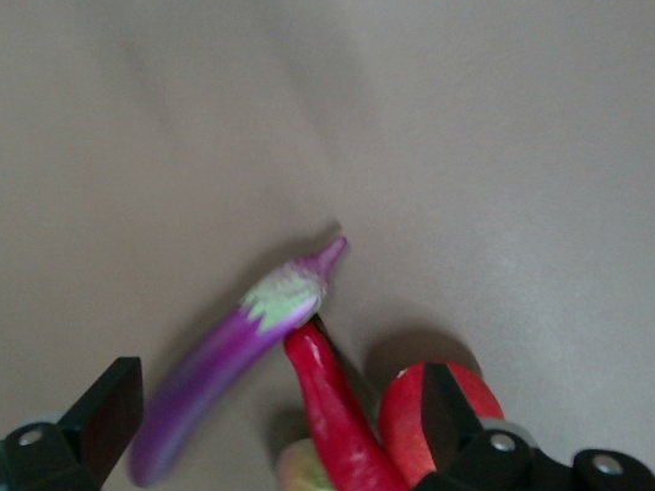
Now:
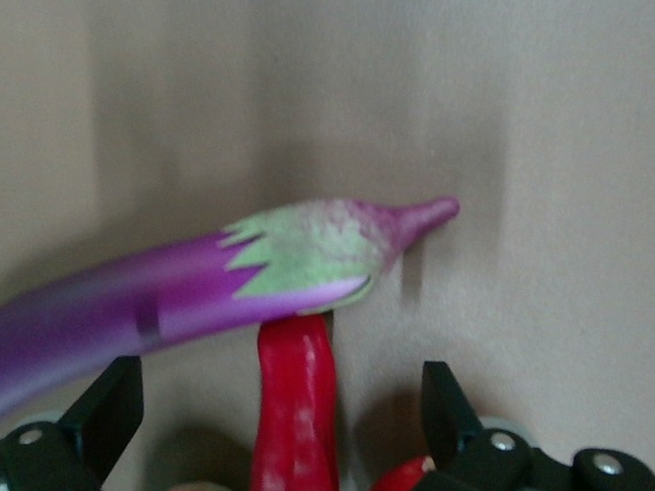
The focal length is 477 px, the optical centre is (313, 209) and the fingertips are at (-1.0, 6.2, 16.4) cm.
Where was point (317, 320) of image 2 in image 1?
[307, 326]
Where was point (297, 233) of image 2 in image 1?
[271, 290]
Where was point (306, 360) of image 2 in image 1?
[312, 350]
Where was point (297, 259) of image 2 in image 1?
[277, 303]
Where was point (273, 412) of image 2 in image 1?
[308, 386]
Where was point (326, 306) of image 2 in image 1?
[306, 317]
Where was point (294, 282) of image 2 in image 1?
[281, 314]
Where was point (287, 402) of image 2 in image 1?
[312, 377]
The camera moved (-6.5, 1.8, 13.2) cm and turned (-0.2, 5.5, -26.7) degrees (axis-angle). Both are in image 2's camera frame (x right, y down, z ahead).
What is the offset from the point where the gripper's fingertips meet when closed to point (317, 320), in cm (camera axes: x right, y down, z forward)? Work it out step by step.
Same point in image 1: (307, 326)
Lens distortion: small
Without the rotation = (307, 326) rotated by (0.2, -5.5, 26.7) degrees = (210, 300)
Shift in x = 210 - 317 = -107 px
Pixels from centre = 210 - 313 = -103 px
Depth = (focal length × move right - pixels from centre × move ahead) / shift = (477 × (-6.5) - (-103) × 13.2) / (-107) = (-3100.5 - (-1359.6)) / (-107) = -1740.9 / (-107) = 16.3 cm
Right of the camera = (x - centre x) × depth / focal length = (317 - 313) × 16.3 / 477 = 0.1 cm
Down from the camera = (y - centre y) × depth / focal length = (320 - 209) × 16.3 / 477 = 3.8 cm
From the fingertips = (right, down, depth) - fingertips = (0.1, 3.8, 16.3) - (-1.0, 6.2, 16.4) = (1.1, -2.4, -0.1) cm
Would closing now pinch that exact spot? no
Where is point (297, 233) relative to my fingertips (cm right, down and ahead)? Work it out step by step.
Same point in image 1: (271, 290)
Lens distortion: small
Without the rotation = (271, 290) rotated by (0.2, -5.5, 26.7) degrees = (194, 251)
Shift in x = 194 - 297 = -103 px
Pixels from centre = 194 - 313 = -119 px
Depth = (focal length × move right - pixels from centre × move ahead) / shift = (477 × (-6.5) - (-119) × 13.2) / (-103) = (-3100.5 - (-1570.8)) / (-103) = -1529.7 / (-103) = 14.9 cm
Right of the camera = (x - centre x) × depth / focal length = (297 - 313) × 14.9 / 477 = -0.5 cm
Down from the camera = (y - centre y) × depth / focal length = (233 - 209) × 14.9 / 477 = 0.7 cm
From the fingertips = (right, down, depth) - fingertips = (-0.5, 0.7, 14.9) - (-1.0, 6.2, 16.4) = (0.5, -5.5, -1.5) cm
Would closing now pinch that exact spot? no
